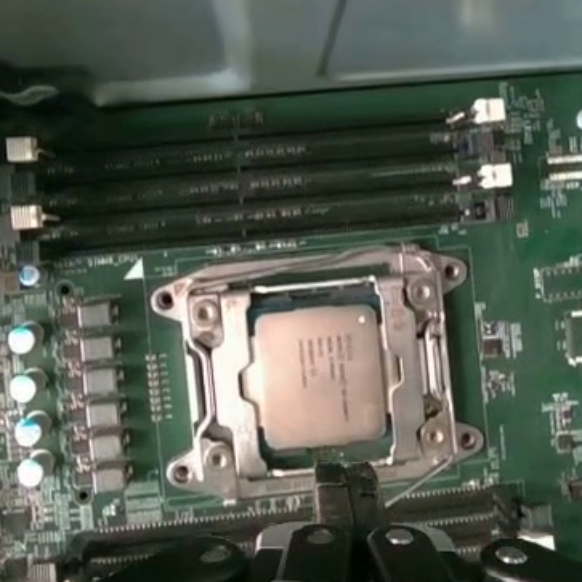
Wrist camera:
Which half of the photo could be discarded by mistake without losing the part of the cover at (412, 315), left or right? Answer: left
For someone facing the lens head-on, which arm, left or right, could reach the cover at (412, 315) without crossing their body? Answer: left
